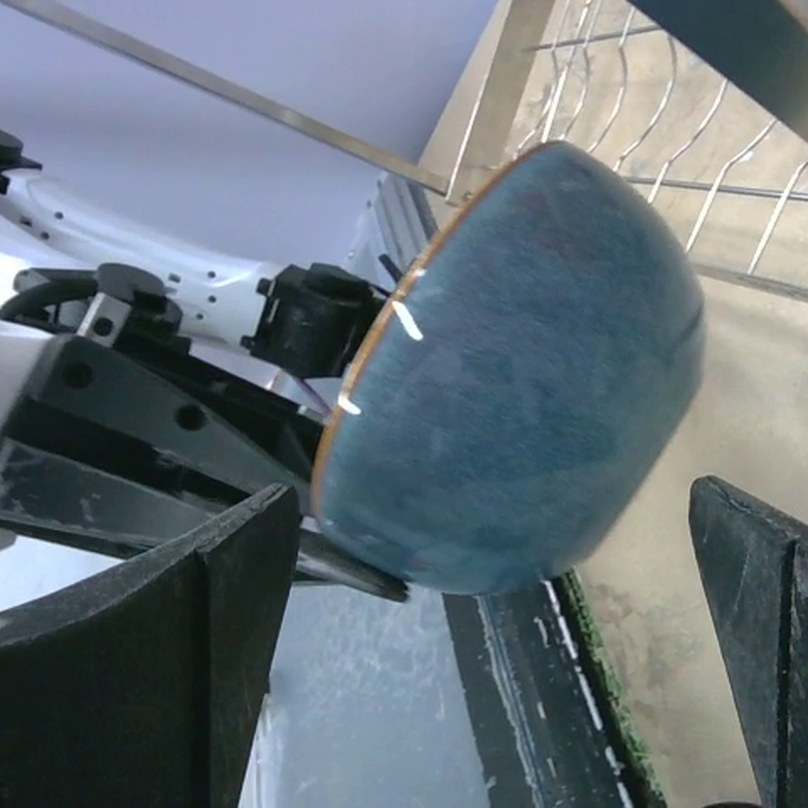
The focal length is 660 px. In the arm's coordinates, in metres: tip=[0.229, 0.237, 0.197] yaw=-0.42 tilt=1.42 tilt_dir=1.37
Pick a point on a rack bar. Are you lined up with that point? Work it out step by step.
Rack bar: at (243, 100)
Going straight down, the gripper lands at: (507, 486)
Gap right in the picture ≈ -0.178 m
Gap up in the picture ≈ 0.260 m
Picture right, in the arm's axes = (cos(yaw), sin(yaw)) = (cos(-0.42), sin(-0.42)) = (0.913, -0.408)
Picture up, in the arm's axes = (-sin(yaw), cos(yaw)) = (0.408, 0.913)
Move = gap right * picture right + gap up * picture up = -0.178 * (0.913, -0.408) + 0.260 * (0.408, 0.913) = (-0.056, 0.310) m
New position = tip + move = (0.229, 0.237) + (-0.056, 0.310) = (0.173, 0.547) m
Distance to move = sqrt((-0.056)^2 + 0.310^2) = 0.315 m
Lined up (within 0.02 m)? 0.315 >= 0.02, so no
